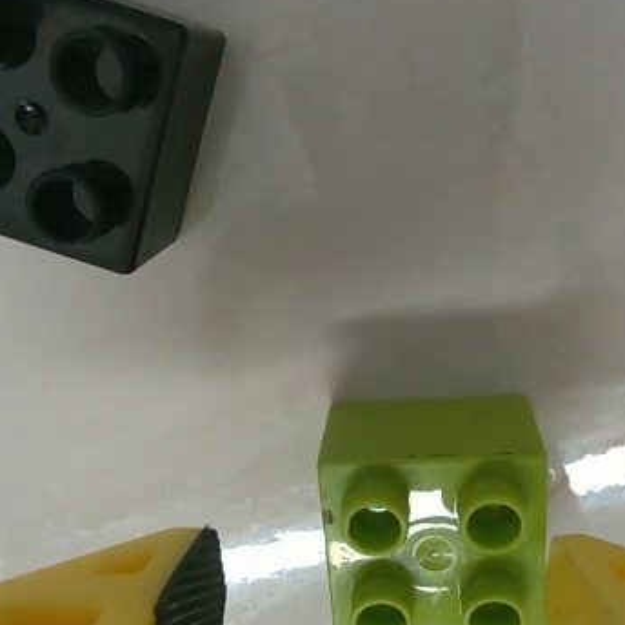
> Which way must the camera pan, right or left, for the small lime brick at (433, 522) to leave the frame without ever passing the middle?
left
> If this photo were turned upside down, which would then appear higher in it: the small lime brick at (433, 522) or the black brick at (49, 104)?
the small lime brick
> If the aim is to nudge the small lime brick at (433, 522) so it ends up nearer the black brick at (49, 104), should the gripper contact the small lime brick at (433, 522) on its left or right side from the camera's perspective?
right
